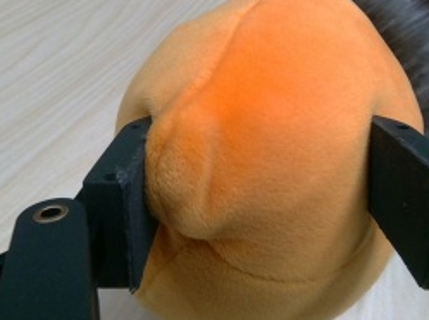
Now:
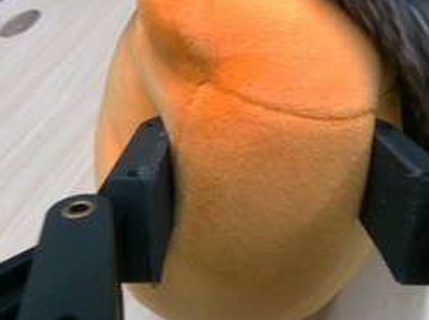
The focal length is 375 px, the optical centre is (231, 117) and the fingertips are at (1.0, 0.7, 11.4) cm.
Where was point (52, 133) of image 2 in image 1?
[3, 100]
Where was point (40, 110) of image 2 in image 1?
out of view
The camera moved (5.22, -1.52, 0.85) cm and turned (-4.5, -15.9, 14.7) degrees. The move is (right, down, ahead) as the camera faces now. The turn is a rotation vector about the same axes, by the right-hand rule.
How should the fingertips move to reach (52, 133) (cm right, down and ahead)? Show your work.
In image 1: (3, 100)
Lens distortion: small
Corrected for the turn = (3, 100) rotated by (4.5, 15.9, -14.7) degrees = (126, 114)
Shift in x = 126 − 52 = 74 px
Pixels from centre = 126 − 231 = -105 px
Depth = (focal length × move right − pixels from centre × move ahead) / shift = (375 × 5.22 − (-105) × 0.85) / 74 = (1957.5 − (-89.25)) / 74 = 2046.75 / 74 = 27.7 cm
Right of the camera = (x − centre x) × depth / focal length = (52 − 231) × 27.7 / 375 = -13.2 cm
Down from the camera = (y − centre y) × depth / focal length = (133 − 117) × 27.7 / 375 = 1.2 cm
Offset = (right, down, depth) − fingertips = (-13.2, 1.2, 27.7) − (1.0, 0.7, 11.4) = (-14.2, 0.5, 16.3) cm
Would closing now pinch that exact spot? no
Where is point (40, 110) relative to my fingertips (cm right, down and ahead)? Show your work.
In image 1: out of view, so can't triangulate
Depth by eye ≈ 29.9 cm
Right of the camera = (x − centre x) × depth / focal length = (40 − 231) × 29.9 / 375 = -15.2 cm
Down from the camera = (y − centre y) × depth / focal length = (110 − 117) × 29.9 / 375 = -0.6 cm
Offset = (right, down, depth) − fingertips = (-15.2, -0.6, 29.9) − (1.0, 0.7, 11.4) = (-16.2, -1.3, 18.5) cm
Would closing now pinch that exact spot? no
